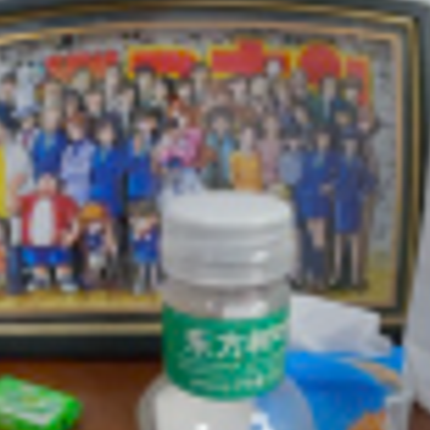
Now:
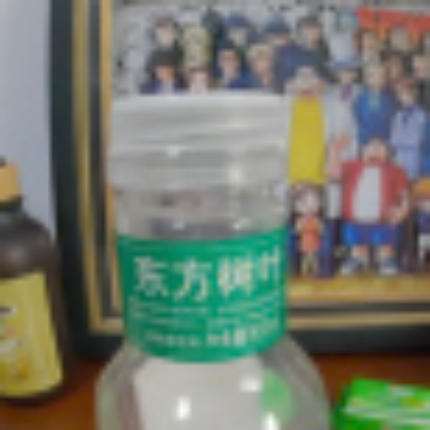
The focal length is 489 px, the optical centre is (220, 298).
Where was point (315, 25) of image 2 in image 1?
[12, 80]
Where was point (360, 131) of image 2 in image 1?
[35, 168]
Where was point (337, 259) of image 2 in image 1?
[24, 278]
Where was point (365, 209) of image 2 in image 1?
[40, 235]
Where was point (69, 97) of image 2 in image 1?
out of view
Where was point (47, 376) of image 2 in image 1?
out of view
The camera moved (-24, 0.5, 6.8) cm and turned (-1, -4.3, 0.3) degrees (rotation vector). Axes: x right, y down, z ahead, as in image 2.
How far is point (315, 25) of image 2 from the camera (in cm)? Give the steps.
In image 1: (12, 80)
Lens distortion: too large to triangulate
Depth by eye ≈ 32.9 cm
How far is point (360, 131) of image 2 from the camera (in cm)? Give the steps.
In image 1: (35, 168)
Lens distortion: too large to triangulate
Depth by eye ≈ 34.5 cm
